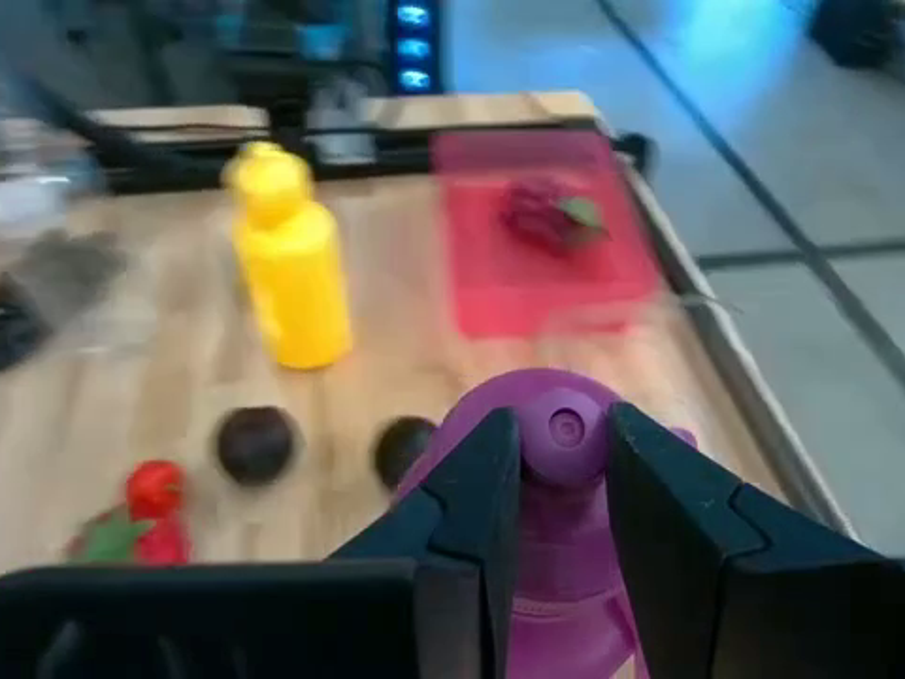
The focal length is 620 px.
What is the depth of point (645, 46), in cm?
317.1
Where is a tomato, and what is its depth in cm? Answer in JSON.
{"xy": [155, 480], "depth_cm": 41.7}
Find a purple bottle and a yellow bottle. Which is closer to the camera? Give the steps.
Purple bottle: at (575, 642), depth ~ 12.5 cm
Yellow bottle: at (285, 232), depth ~ 42.9 cm
Compare the depths: 12.5 < 42.9
Closer: purple bottle
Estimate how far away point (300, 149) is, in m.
0.681
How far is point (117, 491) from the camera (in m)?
0.439
